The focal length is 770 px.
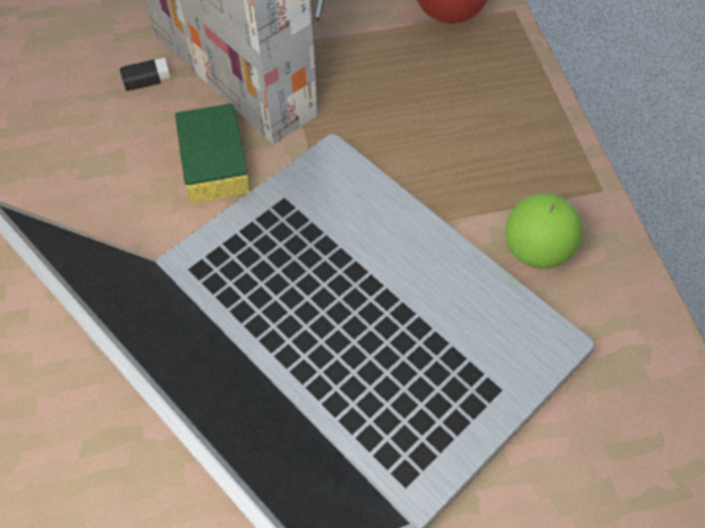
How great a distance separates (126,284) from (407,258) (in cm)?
24.4

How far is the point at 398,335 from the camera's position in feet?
2.073

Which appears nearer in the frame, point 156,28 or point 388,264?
point 388,264

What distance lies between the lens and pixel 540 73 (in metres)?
0.805

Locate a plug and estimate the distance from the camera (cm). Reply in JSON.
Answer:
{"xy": [144, 74], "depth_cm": 78.2}

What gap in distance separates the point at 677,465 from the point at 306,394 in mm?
292

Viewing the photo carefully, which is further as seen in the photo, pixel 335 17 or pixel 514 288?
pixel 335 17

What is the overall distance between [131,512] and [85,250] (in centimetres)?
19.8

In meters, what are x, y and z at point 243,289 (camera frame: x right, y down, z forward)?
(-0.093, 0.022, 0.656)

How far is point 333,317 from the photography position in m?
0.641

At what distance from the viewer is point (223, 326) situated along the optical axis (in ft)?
2.095

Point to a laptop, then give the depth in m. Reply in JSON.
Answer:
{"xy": [318, 350], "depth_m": 0.626}

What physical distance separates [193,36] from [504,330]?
1.353 feet

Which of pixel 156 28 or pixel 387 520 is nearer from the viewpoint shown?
pixel 387 520

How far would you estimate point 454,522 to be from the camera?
567mm

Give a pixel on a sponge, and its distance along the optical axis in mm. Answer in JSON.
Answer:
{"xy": [211, 153], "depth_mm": 708}

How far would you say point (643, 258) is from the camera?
0.685 m

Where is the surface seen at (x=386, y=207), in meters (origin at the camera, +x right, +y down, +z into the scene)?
(0.031, -0.051, 0.701)

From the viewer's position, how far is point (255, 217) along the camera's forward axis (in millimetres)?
696

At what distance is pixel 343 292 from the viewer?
65.4cm
